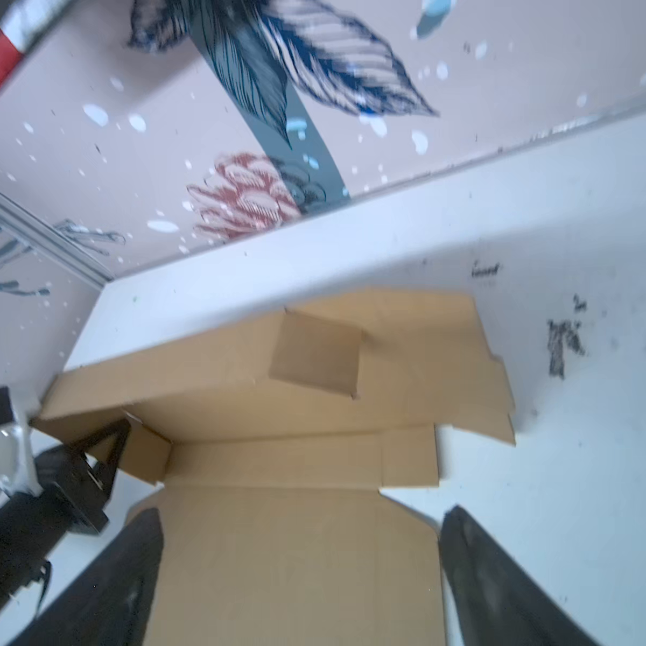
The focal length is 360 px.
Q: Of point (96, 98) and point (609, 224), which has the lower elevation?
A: point (609, 224)
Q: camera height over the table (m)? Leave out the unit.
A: 0.312
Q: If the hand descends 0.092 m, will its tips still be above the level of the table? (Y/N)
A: Y
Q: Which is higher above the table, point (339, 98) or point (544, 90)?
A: point (339, 98)
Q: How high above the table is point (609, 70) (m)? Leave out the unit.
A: 0.022
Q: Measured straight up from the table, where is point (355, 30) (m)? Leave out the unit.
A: 0.159
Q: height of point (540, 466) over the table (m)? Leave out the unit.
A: 0.000
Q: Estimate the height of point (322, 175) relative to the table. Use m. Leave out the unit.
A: 0.025
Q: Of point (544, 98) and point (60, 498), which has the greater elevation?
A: point (60, 498)
